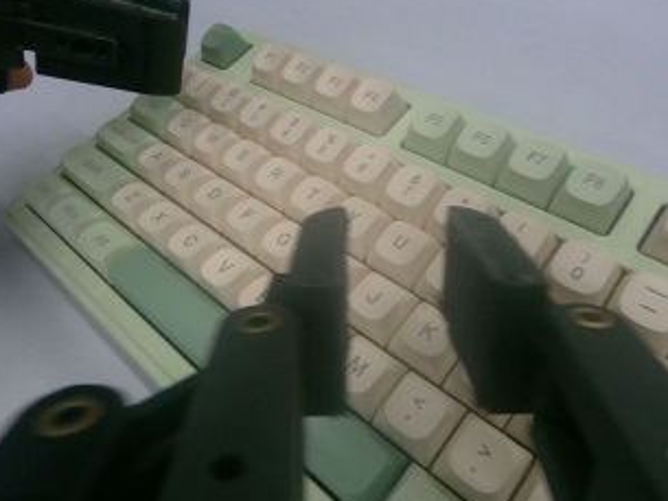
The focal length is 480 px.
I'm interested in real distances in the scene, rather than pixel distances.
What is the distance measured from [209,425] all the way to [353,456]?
70 millimetres

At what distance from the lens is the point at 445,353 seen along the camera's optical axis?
123 mm

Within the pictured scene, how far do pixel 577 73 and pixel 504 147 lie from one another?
0.347 feet

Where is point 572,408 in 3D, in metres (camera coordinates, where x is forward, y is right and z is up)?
(0.059, 0.030, -0.020)

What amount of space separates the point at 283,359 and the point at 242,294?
8.4 cm

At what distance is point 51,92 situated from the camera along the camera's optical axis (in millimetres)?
295

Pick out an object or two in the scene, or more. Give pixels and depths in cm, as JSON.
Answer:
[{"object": "letter keys", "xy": [399, 243], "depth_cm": 14.4}]

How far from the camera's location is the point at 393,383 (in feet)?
0.40

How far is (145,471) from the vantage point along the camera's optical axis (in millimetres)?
62

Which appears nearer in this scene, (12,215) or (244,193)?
(244,193)

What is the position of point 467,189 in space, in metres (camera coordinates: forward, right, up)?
(0.153, 0.044, 0.020)

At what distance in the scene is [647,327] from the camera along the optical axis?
0.367 ft

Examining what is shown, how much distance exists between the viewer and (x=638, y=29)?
229mm

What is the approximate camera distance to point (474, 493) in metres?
0.10

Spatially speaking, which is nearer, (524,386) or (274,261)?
(524,386)

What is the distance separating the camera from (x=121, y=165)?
20.0 cm

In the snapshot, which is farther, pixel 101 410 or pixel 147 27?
pixel 147 27

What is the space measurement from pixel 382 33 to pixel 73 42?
176 millimetres
